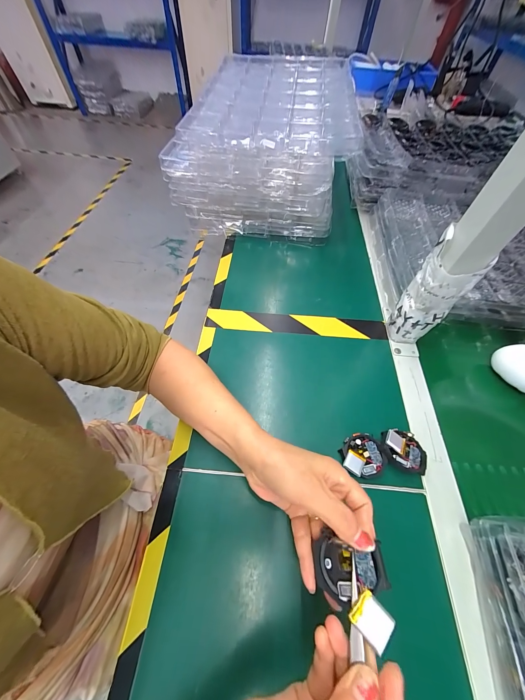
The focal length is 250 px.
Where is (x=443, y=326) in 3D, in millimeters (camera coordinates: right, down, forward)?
(316, -42, 438)

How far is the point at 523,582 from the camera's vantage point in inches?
8.85

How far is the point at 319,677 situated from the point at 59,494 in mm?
229

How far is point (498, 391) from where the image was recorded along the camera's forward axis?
39.2cm

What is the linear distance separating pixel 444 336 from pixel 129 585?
2.138 feet

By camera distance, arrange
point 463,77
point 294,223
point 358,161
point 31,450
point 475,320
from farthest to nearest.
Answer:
point 463,77
point 358,161
point 294,223
point 475,320
point 31,450

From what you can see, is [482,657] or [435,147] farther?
[435,147]

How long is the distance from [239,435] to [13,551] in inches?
6.77

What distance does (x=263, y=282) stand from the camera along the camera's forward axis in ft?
1.980

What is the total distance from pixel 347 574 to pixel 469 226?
1.123 ft

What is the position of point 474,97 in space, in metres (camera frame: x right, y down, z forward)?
(1.000, -1.191, 1.179)

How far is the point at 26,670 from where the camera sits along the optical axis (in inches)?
9.83

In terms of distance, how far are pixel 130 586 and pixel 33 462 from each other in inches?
12.57

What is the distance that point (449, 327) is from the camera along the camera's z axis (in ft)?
1.445

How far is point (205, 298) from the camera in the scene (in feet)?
4.862

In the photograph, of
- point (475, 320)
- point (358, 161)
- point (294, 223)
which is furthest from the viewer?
point (358, 161)

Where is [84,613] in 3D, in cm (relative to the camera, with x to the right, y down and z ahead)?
(-21.4, 31.8, 30.1)

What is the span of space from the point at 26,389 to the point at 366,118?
92.4cm

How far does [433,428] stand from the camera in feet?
1.064

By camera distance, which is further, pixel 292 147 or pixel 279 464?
pixel 292 147

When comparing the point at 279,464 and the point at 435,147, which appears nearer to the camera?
the point at 279,464

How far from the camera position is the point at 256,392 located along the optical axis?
0.343 meters

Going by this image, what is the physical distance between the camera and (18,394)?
0.181 meters
